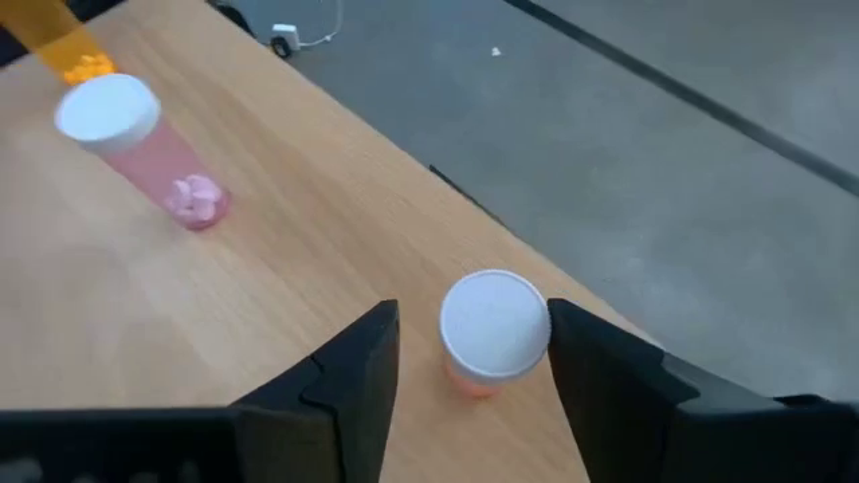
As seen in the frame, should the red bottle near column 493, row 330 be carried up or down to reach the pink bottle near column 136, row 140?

Up

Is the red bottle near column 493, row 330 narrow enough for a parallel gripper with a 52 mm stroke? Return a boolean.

True

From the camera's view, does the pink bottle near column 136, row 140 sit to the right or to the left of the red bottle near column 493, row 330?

Left

